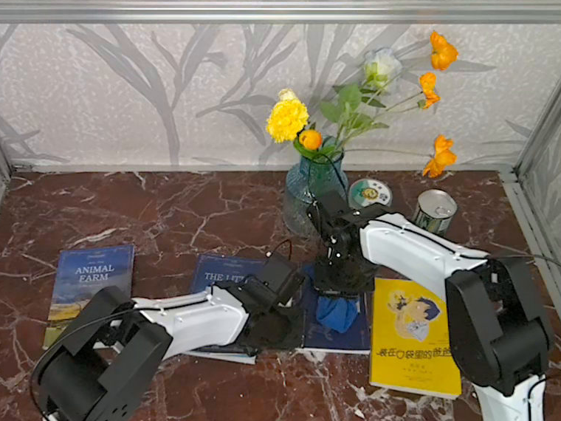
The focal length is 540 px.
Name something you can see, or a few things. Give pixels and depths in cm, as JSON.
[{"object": "open silver tin can", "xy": [435, 204], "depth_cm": 109.4}, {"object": "yellow orange flower bouquet", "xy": [350, 108], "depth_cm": 94.6}, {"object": "Animal Farm book", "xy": [88, 269], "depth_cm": 104.9}]
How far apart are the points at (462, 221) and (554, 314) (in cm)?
24.5
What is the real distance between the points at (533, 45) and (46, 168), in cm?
105.7
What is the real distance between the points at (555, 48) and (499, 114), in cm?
17.1
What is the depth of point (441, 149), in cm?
91.6
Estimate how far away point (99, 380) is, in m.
0.523
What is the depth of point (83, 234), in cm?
112.1
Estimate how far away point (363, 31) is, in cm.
102.7
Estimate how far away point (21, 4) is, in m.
0.957
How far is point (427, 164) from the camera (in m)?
0.941
